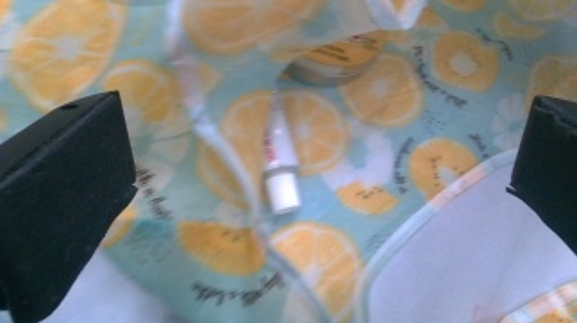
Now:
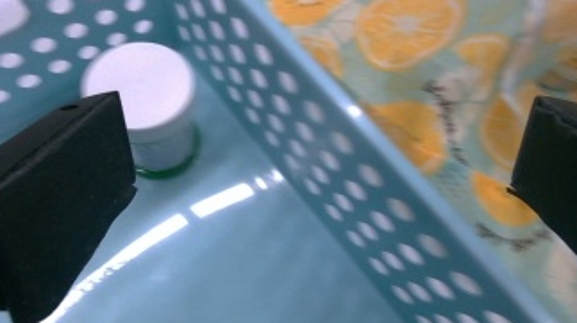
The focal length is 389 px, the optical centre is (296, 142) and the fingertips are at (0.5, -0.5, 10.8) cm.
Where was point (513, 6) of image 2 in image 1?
[158, 18]
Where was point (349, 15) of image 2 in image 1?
[5, 41]
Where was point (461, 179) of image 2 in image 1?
[163, 238]
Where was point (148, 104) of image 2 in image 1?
out of view
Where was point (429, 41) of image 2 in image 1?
[88, 71]
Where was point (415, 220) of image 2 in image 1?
out of view
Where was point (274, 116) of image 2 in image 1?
out of view
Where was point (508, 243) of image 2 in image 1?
[238, 298]
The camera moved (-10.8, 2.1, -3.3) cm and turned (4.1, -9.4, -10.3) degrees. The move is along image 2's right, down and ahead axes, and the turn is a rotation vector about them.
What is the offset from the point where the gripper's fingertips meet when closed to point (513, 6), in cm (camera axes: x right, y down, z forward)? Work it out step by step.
Same point in image 1: (158, 18)
Lens distortion: small
Corrected for the turn = (158, 18) rotated by (-4.1, 9.4, 10.3) degrees = (248, 36)
Parallax in x = 248 − 513 = -265 px
Pixels from centre = 248 − 296 = -48 px
Depth = (focal length × move right − pixels from centre × move ahead) ÷ parallax = (389 × (-10.8) − (-48) × (-3.3)) ÷ (-265) = (-4201.2 − 158.4) ÷ (-265) = -4359.6 ÷ (-265) = 16.5 cm
Right of the camera ≈ 9.3 cm
Down from the camera ≈ -5.9 cm
Offset = (right, down, depth) − fingertips = (9.3, -5.9, 16.5) − (0.5, -0.5, 10.8) = (8.8, -5.4, 5.7) cm
If I closed now, would that point be between the fingertips? no
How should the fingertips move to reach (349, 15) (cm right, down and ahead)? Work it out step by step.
Same point in image 1: (5, 41)
Lens distortion: small
Corrected for the turn = (5, 41) rotated by (-4.1, 9.4, 10.3) degrees = (115, 39)
Parallax in x = 115 − 349 = -234 px
Pixels from centre = 115 − 296 = -181 px
Depth = (focal length × move right − pixels from centre × move ahead) ÷ parallax = (389 × (-10.8) − (-181) × (-3.3)) ÷ (-234) = (-4201.2 − 597.3) ÷ (-234) = -4798.5 ÷ (-234) = 20.5 cm
Right of the camera = (x − centre x) × depth ÷ focal length = (349 − 296) × 20.5 ÷ 389 = 2.8 cm
Down from the camera = (y − centre y) × depth ÷ focal length = (15 − 142) × 20.5 ÷ 389 = -6.7 cm
Offset = (right, down, depth) − fingertips = (2.8, -6.7, 20.5) − (0.5, -0.5, 10.8) = (2.3, -6.2, 9.7) cm
If I closed now, would that point be between the fingertips? no
